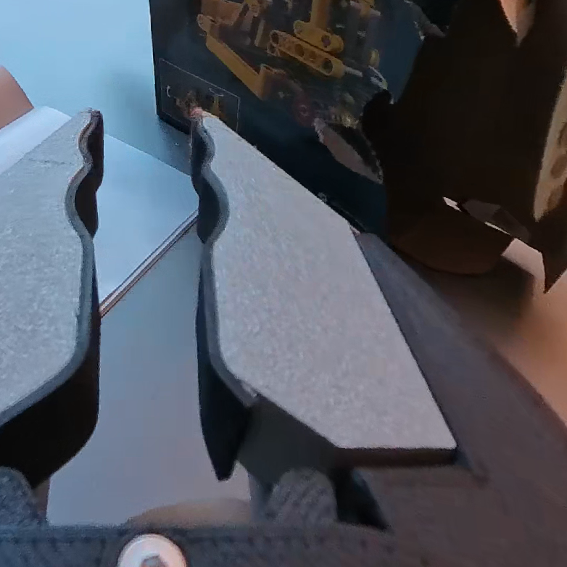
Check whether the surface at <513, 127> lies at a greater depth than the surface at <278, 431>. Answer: yes
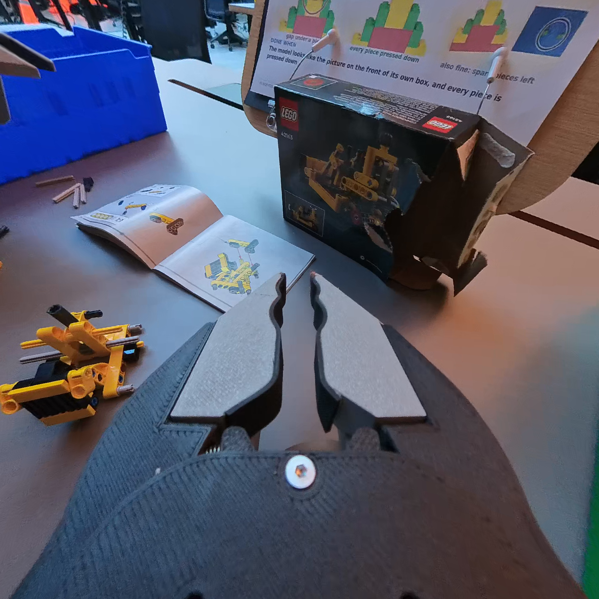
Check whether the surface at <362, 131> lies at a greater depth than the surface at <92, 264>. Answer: no
